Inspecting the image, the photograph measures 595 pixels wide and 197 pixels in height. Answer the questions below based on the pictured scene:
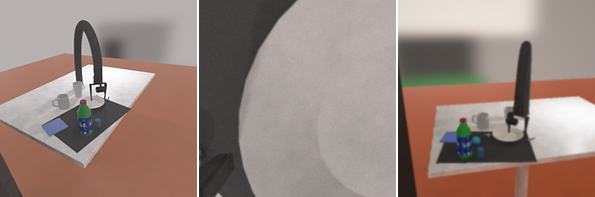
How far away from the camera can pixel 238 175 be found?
12.8 centimetres

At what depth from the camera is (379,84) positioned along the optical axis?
10.3cm

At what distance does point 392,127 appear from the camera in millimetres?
108

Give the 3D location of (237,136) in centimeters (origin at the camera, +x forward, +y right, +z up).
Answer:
(12.2, -3.2, -2.1)

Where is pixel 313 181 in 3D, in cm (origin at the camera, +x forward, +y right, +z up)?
(11.6, 0.9, -4.6)

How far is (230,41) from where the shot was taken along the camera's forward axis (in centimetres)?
10.8

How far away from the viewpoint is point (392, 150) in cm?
11.2

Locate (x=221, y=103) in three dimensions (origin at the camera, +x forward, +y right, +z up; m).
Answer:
(0.117, -0.039, -0.003)

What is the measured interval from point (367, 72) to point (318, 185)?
0.07 m

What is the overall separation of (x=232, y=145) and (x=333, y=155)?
0.06 metres

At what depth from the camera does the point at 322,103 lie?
0.11 m

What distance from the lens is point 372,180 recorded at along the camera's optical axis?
0.12 metres

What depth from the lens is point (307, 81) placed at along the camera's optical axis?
100 mm

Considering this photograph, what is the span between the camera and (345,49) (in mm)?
96
